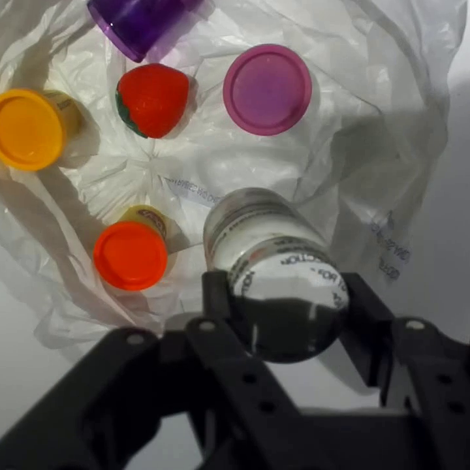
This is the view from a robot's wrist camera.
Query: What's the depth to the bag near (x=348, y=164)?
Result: It's 0.332 m away.
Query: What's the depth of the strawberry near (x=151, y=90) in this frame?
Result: 0.298 m from the camera.
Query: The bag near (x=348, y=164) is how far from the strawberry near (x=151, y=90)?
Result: Somewhere around 0.144 m.
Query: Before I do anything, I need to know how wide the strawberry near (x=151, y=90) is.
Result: That'd be about 0.045 m.
